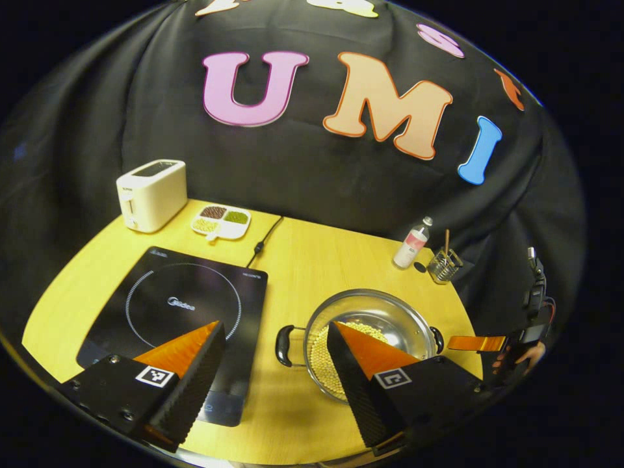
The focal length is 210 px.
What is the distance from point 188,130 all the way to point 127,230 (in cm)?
37.3

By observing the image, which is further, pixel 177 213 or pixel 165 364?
pixel 177 213

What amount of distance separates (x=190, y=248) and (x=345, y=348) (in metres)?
0.45

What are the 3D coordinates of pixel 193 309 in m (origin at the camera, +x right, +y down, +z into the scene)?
(-0.179, 0.135, 0.263)

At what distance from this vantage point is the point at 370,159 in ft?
1.76

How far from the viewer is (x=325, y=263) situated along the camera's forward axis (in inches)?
20.91

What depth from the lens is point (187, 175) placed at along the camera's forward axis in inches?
21.54

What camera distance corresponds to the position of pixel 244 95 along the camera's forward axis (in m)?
0.41

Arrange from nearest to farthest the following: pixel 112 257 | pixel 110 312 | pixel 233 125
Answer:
pixel 110 312 < pixel 112 257 < pixel 233 125

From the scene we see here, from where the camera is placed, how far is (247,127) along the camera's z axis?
472 millimetres

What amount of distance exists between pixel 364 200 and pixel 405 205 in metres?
0.15

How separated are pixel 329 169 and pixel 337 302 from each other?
16.14 inches

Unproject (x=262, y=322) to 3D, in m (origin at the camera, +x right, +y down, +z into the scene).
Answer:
(-0.085, 0.185, 0.342)

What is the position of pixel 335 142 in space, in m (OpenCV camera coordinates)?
(0.072, -0.276, 0.507)

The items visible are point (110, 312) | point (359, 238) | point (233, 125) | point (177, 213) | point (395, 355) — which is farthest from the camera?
point (359, 238)

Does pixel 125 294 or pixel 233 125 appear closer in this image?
pixel 125 294

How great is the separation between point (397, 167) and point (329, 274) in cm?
39.6

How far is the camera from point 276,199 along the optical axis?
619 mm

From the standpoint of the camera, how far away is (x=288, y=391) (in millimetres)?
235

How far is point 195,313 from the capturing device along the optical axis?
25.9 cm

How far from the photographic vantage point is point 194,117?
1.416 ft

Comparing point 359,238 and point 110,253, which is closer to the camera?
point 110,253

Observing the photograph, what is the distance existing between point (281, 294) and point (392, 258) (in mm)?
376
